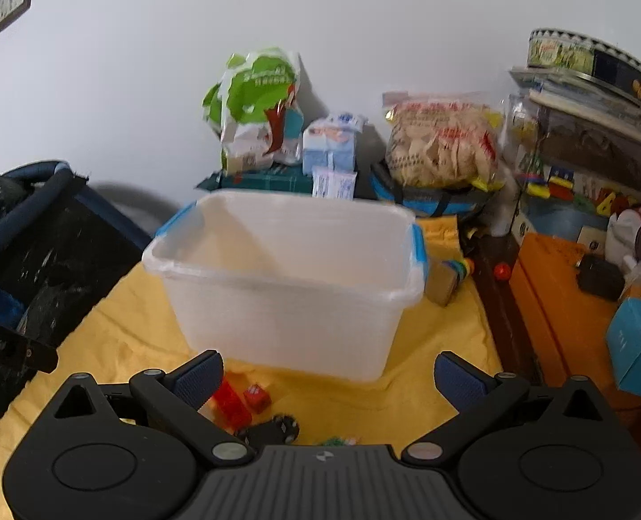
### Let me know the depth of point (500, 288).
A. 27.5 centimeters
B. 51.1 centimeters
B.

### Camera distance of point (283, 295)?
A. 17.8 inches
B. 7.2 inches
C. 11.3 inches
C.

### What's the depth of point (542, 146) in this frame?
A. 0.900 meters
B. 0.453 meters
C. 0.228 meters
B.

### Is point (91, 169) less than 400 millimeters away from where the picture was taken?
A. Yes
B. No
B.

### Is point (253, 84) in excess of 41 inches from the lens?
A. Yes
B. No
B.

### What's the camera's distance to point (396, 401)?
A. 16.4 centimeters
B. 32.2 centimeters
B.

